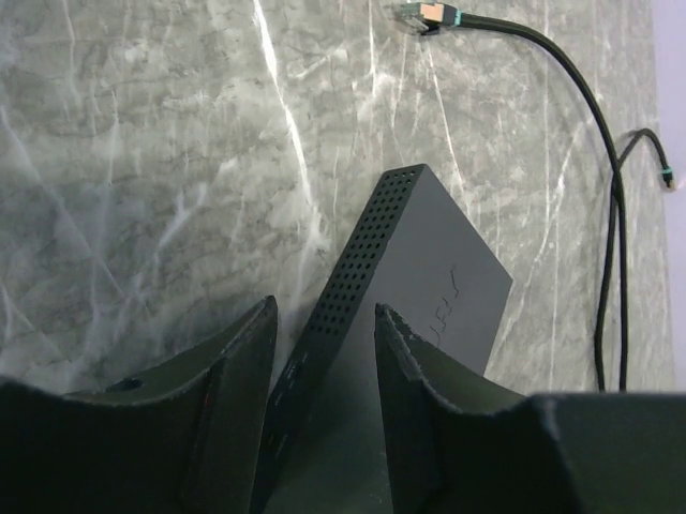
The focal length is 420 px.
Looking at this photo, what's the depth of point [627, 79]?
About 47.9 cm.
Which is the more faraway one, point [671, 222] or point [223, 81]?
Point [671, 222].
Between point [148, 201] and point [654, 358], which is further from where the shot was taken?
Point [654, 358].
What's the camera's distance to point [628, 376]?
About 47.4 cm.
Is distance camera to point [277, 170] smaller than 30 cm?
Yes.
